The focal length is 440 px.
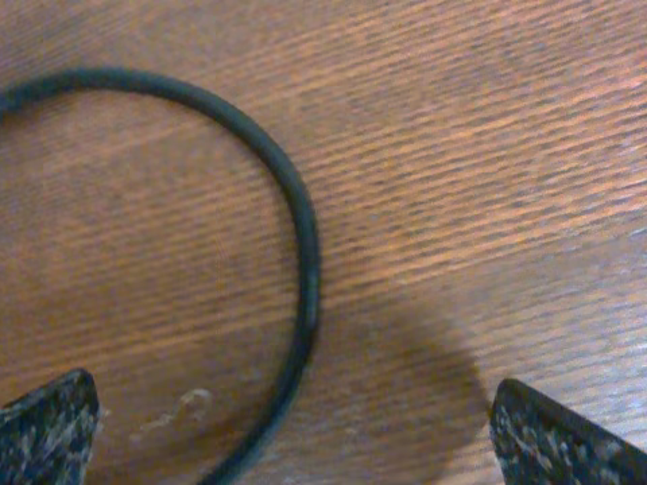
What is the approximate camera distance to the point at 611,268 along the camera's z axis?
0.342 ft

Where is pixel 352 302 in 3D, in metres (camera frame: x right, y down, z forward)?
(0.007, 0.015, 0.111)

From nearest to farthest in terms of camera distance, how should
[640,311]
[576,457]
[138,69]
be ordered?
[576,457], [640,311], [138,69]

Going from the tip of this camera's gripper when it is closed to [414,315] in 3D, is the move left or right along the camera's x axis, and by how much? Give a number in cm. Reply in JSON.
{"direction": "right", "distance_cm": 2.8}

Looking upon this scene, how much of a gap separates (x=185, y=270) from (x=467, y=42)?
0.09 meters

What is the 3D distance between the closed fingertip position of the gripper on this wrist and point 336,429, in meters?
0.02

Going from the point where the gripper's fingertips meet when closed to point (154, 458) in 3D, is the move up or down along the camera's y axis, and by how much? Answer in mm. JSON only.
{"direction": "down", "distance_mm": 25}

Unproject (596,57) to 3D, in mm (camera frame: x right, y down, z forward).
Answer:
(66, -45, 108)

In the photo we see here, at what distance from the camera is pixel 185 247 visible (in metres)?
0.12

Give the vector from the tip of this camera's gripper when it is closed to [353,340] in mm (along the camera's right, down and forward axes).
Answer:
(13, -9, 16)

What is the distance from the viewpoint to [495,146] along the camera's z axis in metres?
0.11

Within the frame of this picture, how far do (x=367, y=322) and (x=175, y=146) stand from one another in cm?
7.1

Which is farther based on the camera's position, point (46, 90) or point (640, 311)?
point (46, 90)

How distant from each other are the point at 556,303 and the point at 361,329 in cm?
4.6

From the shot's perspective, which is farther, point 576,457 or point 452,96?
point 452,96

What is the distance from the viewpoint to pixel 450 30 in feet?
0.37

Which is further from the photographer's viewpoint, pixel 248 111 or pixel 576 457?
pixel 248 111

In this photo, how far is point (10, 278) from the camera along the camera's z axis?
12.5 centimetres

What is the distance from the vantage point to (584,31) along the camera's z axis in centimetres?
10.8

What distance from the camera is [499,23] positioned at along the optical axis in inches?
4.37

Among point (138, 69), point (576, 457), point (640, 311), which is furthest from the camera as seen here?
point (138, 69)

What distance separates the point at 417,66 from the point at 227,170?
5.6 cm

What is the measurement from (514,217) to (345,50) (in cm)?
6.1

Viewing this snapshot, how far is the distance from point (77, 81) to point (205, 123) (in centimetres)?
4.1

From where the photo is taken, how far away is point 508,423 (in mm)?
92

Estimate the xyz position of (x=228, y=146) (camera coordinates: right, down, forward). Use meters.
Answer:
(-0.026, -0.026, 0.118)

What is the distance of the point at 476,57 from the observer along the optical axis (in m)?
0.11
